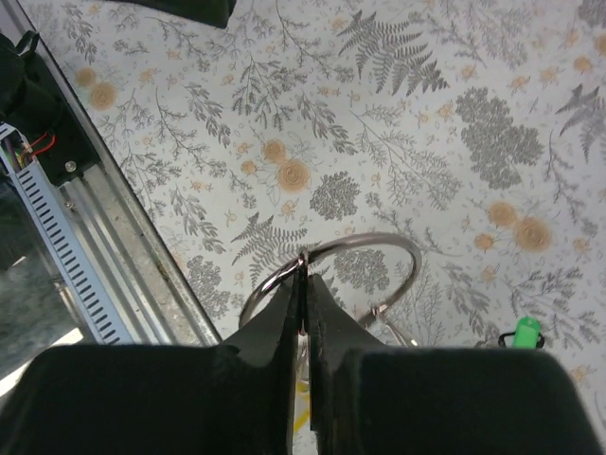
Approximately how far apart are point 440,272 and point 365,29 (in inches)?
12.72

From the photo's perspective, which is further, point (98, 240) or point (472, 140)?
point (98, 240)

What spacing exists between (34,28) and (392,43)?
1.673 feet

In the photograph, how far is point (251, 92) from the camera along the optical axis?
482 millimetres

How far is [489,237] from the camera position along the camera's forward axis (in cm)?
42.6

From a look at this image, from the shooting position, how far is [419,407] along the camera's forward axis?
0.030m

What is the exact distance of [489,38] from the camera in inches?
18.12

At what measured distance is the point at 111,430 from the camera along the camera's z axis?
29 mm

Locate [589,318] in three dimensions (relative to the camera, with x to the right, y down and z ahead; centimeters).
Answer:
(31.2, 9.5, 40.3)

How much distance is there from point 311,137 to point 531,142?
26.3 cm

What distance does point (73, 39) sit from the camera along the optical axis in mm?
522

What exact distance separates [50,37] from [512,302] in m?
0.707

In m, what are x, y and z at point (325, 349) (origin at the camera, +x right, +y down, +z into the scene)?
(0.004, 0.023, 0.073)

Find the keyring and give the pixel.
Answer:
[371, 236]

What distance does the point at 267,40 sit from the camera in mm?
491

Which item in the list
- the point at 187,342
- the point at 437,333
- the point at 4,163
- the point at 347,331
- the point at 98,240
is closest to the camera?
the point at 347,331

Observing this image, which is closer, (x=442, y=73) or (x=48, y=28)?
(x=442, y=73)

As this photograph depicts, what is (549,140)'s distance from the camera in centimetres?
43.5
